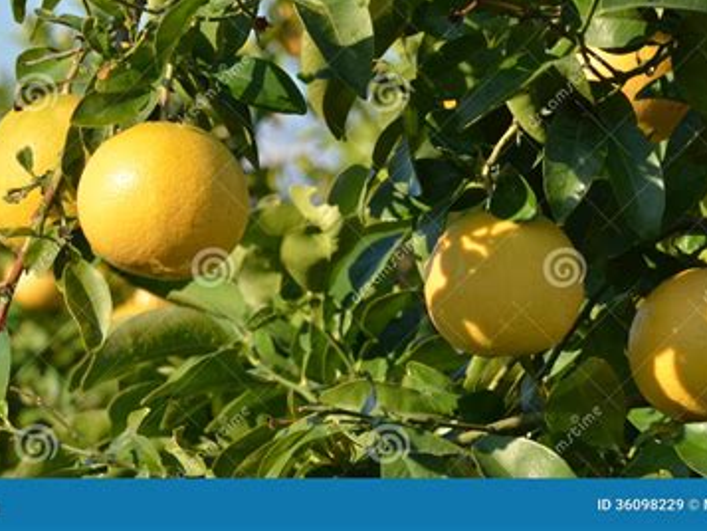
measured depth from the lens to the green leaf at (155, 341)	6 feet
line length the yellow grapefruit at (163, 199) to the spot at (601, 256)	1 foot
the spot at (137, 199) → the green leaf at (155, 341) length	1 foot
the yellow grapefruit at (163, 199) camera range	5 feet
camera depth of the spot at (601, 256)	5 feet
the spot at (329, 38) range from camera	5 feet
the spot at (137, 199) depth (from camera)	5 feet
